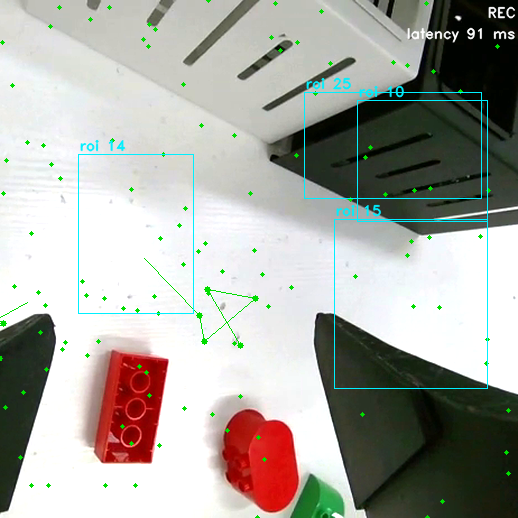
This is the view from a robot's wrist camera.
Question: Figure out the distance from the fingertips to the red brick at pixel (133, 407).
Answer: about 136 millimeters

